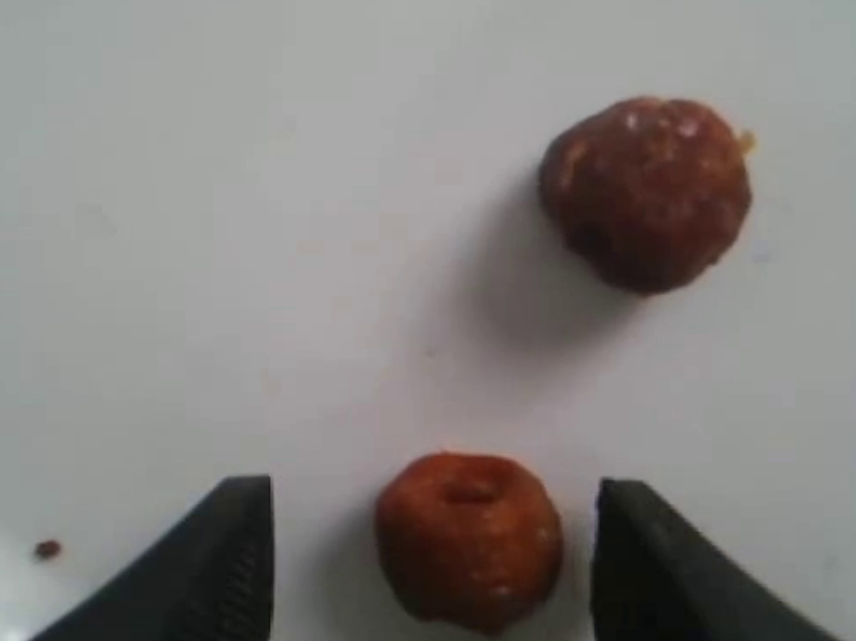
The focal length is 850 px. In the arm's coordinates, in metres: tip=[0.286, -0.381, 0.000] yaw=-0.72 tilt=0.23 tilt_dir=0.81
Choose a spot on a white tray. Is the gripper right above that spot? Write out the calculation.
White tray: pixel (214, 229)
Where the gripper would land: (443, 539)
Offset right in the image ≈ -0.036 m
Offset up in the image ≈ 0.042 m
Image right, in the arm's axes = (cos(yaw), sin(yaw)) = (cos(-0.72), sin(-0.72)) = (0.752, -0.659)
Image up, in the arm's axes = (-sin(yaw), cos(yaw)) = (0.659, 0.752)
Move = offset right · image right + offset up · image up = -0.036 · (0.752, -0.659) + 0.042 · (0.659, 0.752) = (0.001, 0.055) m
Target = tip + move = (0.286, -0.381) + (0.001, 0.055) = (0.287, -0.326) m
Distance to move = √(0.001² + 0.055²) = 0.055 m
Lined up (within 0.02 m)? 0.055 ≥ 0.02, so no
